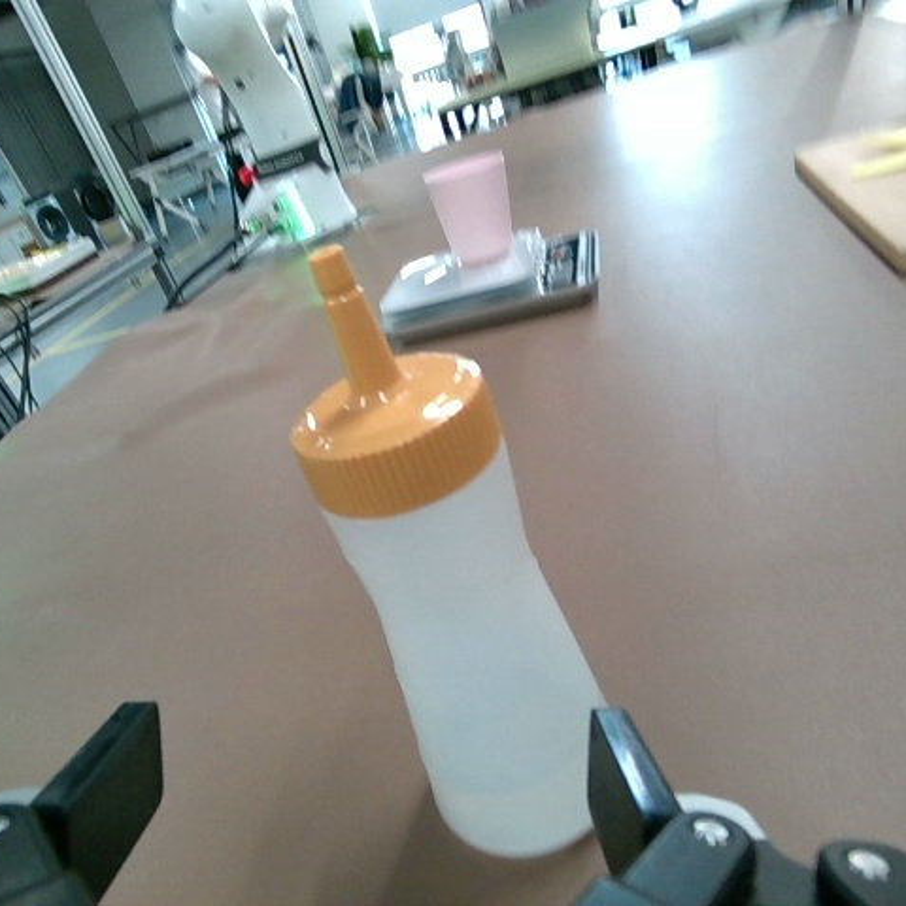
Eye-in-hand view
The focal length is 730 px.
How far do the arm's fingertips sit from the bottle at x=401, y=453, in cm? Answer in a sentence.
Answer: The Euclidean distance from the gripper fingertips to the bottle at x=401, y=453 is 6.1 centimeters.
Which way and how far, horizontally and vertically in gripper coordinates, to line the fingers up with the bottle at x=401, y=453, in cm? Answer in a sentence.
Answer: Aligning the claw with the bottle at x=401, y=453 in the gripper's own frame takes 0.4 centimeters to the right and 5.9 centimeters up.
